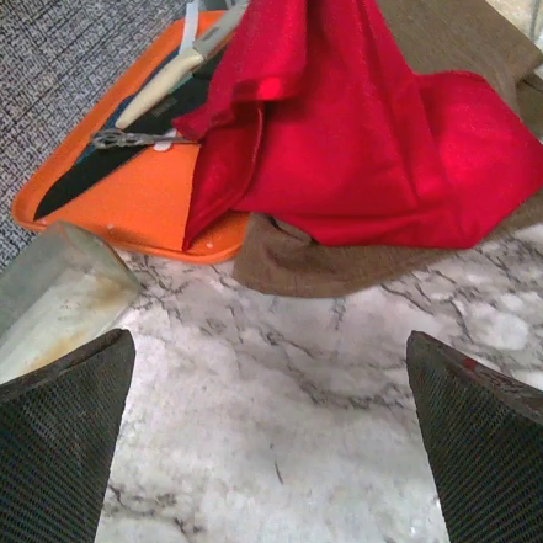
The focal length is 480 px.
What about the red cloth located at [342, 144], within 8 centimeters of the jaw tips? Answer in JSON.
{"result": false}
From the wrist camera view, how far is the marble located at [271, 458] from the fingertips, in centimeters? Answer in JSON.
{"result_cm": 10.0}
